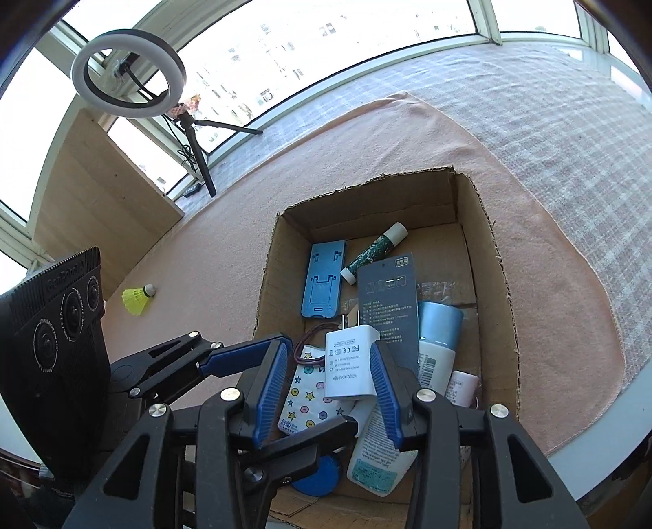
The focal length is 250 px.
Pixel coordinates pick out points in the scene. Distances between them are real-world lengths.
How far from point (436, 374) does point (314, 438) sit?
0.307ft

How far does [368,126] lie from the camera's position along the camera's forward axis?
32.9cm

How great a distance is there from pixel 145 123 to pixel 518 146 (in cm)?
70.2

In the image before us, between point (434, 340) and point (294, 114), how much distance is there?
1.831ft

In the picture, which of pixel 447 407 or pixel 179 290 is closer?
pixel 447 407

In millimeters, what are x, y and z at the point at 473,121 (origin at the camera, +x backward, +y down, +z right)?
(-249, -221, 201)

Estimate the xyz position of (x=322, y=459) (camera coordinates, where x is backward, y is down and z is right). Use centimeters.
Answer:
(-16.2, 13.9, -0.4)

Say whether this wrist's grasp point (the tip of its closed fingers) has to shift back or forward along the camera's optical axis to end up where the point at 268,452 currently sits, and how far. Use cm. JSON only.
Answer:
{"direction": "back", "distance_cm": 5.1}

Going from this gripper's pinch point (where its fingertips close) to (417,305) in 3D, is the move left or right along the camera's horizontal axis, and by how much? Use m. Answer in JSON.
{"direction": "right", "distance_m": 0.063}

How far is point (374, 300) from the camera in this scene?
0.617ft

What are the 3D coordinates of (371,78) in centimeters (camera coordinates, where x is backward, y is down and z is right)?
(-41.6, -45.5, 10.0)

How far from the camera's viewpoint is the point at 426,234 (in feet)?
0.702

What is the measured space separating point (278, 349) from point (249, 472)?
0.057m

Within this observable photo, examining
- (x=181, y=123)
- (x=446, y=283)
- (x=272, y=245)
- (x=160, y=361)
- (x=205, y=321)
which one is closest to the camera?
(x=160, y=361)

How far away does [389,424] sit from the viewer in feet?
0.235

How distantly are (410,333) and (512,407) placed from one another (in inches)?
3.40

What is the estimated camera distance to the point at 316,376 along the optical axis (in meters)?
0.180

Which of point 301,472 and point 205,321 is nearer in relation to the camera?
point 301,472

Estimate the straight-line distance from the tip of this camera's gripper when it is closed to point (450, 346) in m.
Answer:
0.083

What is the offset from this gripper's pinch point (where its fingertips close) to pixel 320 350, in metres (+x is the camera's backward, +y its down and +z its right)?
(-0.065, 0.018, -0.006)

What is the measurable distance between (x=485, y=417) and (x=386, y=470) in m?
0.103

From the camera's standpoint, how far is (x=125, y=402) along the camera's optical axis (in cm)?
9.0

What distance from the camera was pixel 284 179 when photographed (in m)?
0.363

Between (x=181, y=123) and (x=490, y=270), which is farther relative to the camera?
(x=181, y=123)

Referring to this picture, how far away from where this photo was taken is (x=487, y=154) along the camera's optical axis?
216 mm

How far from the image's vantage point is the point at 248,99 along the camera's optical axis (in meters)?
0.472

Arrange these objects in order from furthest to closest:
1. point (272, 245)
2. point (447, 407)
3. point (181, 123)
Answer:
point (181, 123) → point (272, 245) → point (447, 407)
